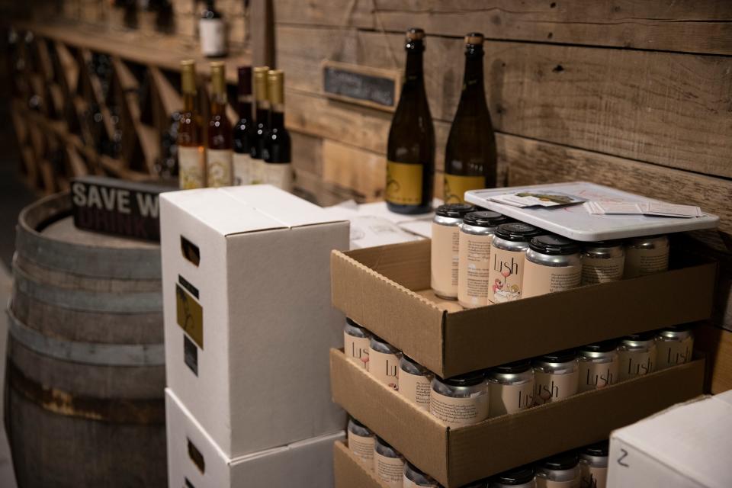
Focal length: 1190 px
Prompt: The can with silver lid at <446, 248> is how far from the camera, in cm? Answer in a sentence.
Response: Relative to the camera, the can with silver lid at <446, 248> sits at a depth of 157.3 cm.

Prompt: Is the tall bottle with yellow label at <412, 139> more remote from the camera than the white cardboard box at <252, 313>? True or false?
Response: true

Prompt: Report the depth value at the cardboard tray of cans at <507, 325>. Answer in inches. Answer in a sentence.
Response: From the viewpoint of this photo, the cardboard tray of cans at <507, 325> is 54.9 in away.

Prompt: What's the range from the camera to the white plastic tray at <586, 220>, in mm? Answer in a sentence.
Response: The camera is separated from the white plastic tray at <586, 220> by 1444 mm.

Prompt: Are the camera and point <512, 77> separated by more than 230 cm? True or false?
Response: false

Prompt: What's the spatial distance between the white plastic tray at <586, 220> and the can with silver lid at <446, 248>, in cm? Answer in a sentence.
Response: The estimated distance from the can with silver lid at <446, 248> to the white plastic tray at <586, 220> is 21.0 cm.

